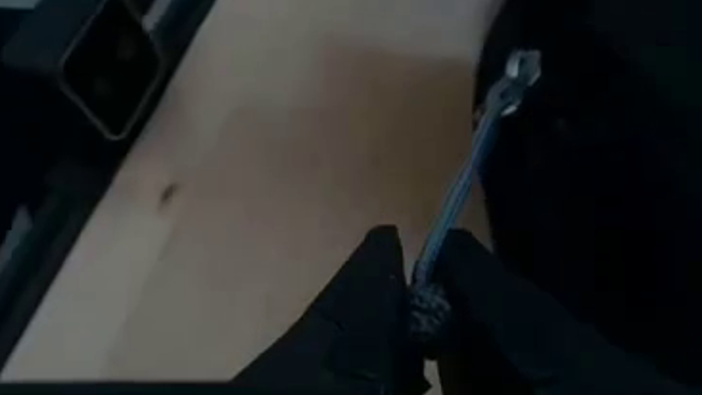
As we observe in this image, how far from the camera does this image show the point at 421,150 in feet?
0.759

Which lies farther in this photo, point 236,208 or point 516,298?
point 236,208

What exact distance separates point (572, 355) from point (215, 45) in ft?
0.774

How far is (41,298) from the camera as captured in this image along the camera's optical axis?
22.6 centimetres

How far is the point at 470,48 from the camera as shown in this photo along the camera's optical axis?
25.0cm

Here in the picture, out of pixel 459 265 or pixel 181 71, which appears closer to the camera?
pixel 459 265

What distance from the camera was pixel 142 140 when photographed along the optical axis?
0.250 m

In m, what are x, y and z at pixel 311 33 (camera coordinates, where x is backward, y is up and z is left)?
(-0.265, 0.071, 0.017)

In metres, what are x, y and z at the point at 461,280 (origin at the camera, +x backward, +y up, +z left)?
(-0.083, -0.011, -0.014)

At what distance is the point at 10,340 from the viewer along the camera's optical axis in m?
0.224

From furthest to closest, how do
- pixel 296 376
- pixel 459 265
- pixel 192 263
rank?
pixel 192 263 → pixel 459 265 → pixel 296 376

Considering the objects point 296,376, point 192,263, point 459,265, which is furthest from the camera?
point 192,263

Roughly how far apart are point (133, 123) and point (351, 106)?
3.55 inches

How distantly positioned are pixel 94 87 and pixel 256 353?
0.377 ft

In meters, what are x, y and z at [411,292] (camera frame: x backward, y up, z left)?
(-0.085, -0.013, -0.008)

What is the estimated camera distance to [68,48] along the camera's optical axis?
21.8 cm

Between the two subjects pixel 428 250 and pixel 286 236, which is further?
pixel 286 236

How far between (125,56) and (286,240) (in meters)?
0.098

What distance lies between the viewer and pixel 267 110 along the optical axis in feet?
0.816

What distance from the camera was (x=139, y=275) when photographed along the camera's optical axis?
22.1 cm

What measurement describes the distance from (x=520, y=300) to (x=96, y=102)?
199 millimetres

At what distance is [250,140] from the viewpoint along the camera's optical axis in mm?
243

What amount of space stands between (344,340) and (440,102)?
184 millimetres
